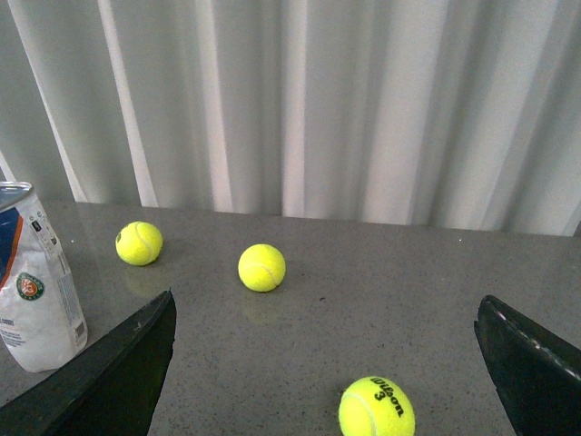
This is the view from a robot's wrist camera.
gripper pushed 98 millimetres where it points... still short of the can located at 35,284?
Yep.
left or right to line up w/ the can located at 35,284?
left
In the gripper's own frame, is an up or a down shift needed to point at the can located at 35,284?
Down.
